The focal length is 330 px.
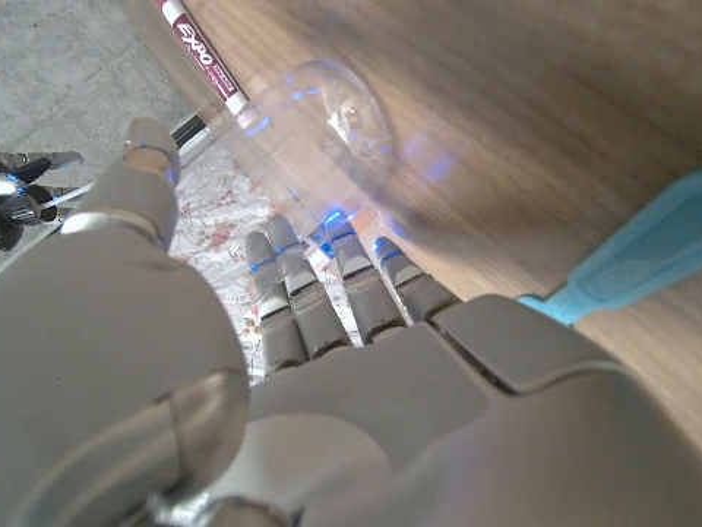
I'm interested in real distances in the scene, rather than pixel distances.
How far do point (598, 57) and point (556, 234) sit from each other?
0.049m

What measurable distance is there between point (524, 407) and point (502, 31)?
0.072 metres

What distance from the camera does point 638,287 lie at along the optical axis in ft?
0.291

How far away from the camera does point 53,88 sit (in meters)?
0.683

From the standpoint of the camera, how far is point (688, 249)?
73 millimetres

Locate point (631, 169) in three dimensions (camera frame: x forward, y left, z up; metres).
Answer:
(0.074, -0.059, 0.018)

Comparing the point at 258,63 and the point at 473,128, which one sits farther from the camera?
the point at 258,63

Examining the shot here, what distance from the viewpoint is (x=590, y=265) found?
9.6 centimetres

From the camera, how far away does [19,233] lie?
0.283 metres

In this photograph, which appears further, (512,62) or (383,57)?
(383,57)

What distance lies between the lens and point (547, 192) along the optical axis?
0.096 m

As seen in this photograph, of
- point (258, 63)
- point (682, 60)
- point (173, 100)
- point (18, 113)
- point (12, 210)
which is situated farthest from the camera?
point (173, 100)

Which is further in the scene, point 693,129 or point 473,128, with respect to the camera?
point 473,128

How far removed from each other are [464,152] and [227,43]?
21.2 cm

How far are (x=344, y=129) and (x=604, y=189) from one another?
0.276 feet

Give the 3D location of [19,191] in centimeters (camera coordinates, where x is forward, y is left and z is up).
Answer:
(26.6, 29.0, 5.8)

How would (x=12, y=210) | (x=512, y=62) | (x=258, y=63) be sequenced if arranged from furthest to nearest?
(x=12, y=210) → (x=258, y=63) → (x=512, y=62)

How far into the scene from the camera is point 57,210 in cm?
29.8

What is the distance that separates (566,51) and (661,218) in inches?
1.46

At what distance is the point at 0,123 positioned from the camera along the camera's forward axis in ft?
2.144

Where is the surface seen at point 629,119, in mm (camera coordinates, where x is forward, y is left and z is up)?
(69, -54, 26)

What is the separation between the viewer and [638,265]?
0.084m

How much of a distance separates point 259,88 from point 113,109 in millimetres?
795
